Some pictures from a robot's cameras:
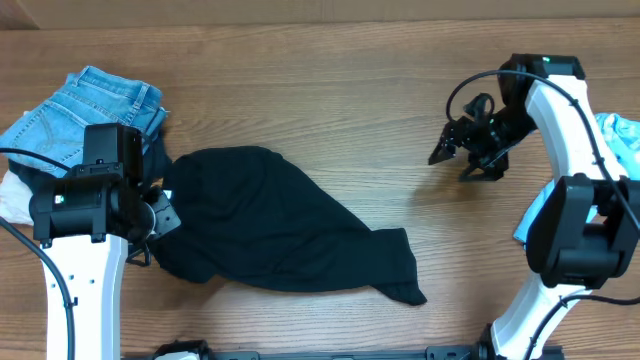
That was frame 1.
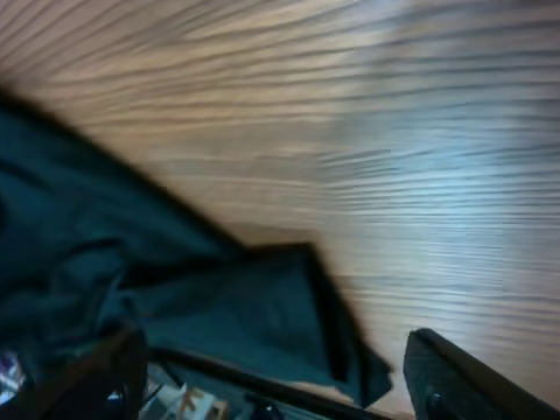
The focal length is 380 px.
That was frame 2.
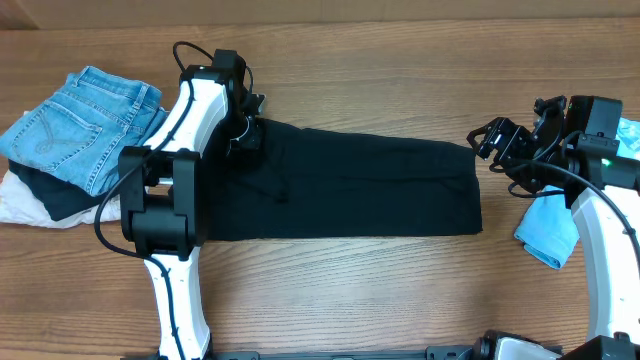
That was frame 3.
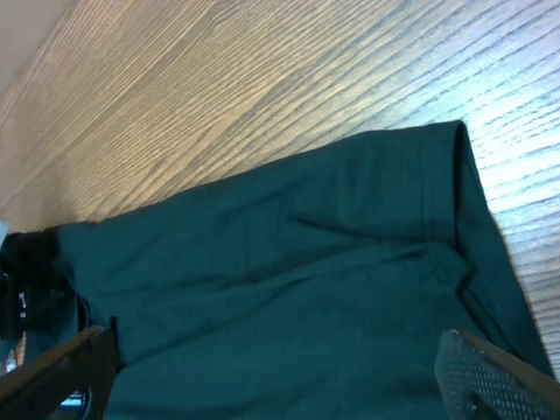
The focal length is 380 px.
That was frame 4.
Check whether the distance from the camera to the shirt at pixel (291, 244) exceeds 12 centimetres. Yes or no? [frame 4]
Yes

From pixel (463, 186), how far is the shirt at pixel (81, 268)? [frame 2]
Approx. 34.3 centimetres

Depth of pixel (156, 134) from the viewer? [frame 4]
Approx. 38.8 centimetres

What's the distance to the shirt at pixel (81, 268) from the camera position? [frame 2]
Approx. 36.4 centimetres

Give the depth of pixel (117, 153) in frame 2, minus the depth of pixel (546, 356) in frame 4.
7.3 centimetres

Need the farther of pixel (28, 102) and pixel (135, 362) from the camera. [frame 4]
Pixel (28, 102)

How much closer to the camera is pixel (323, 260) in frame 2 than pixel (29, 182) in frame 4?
28.5 centimetres

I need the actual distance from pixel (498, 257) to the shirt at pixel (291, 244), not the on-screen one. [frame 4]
Approx. 14.2 centimetres

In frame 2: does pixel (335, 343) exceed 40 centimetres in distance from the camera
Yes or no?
No

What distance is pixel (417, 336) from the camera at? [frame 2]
Approx. 9.0 centimetres

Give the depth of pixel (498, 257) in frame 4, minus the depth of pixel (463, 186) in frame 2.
4.3 centimetres

